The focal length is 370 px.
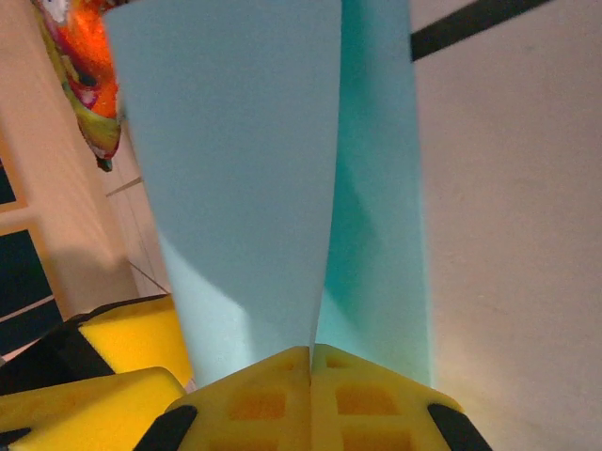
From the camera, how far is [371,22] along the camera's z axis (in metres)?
0.06

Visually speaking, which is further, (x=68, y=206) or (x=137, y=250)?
(x=68, y=206)

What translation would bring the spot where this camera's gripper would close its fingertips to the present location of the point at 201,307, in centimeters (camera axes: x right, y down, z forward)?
(-3.2, -1.1, 1.8)

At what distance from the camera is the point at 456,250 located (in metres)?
0.06

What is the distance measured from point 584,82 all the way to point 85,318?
0.20 meters

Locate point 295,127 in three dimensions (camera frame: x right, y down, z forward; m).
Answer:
(-0.001, -0.021, 0.077)

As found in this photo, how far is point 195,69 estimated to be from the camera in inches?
3.03

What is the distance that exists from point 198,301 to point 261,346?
0.02 metres

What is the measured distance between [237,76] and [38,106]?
609 mm

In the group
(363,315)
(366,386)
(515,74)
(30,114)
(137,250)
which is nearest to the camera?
(515,74)

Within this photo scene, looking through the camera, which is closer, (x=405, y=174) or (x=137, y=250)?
(x=405, y=174)

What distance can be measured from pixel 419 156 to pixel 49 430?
0.364ft

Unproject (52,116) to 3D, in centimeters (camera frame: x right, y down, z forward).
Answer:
(-36.8, -16.8, 54.4)

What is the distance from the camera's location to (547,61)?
0.04m

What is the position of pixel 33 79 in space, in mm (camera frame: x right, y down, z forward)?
(-386, -217, 532)

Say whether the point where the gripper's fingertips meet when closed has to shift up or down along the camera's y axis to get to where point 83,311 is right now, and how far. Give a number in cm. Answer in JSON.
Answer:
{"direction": "down", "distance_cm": 9.4}

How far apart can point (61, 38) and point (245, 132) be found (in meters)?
0.16

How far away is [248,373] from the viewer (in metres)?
0.07

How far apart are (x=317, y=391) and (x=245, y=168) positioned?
0.05 metres

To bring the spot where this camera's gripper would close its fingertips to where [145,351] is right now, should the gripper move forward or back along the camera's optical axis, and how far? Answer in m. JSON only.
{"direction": "forward", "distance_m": 0.069}

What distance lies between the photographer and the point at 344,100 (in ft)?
0.23

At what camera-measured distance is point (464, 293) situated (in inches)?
2.49

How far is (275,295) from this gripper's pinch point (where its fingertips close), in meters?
0.02

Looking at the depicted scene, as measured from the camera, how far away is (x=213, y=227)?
0.10 meters

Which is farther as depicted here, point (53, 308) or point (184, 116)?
point (53, 308)

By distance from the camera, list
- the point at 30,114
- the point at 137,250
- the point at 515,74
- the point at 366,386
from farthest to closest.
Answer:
the point at 30,114
the point at 137,250
the point at 366,386
the point at 515,74

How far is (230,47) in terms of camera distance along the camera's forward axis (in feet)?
0.24
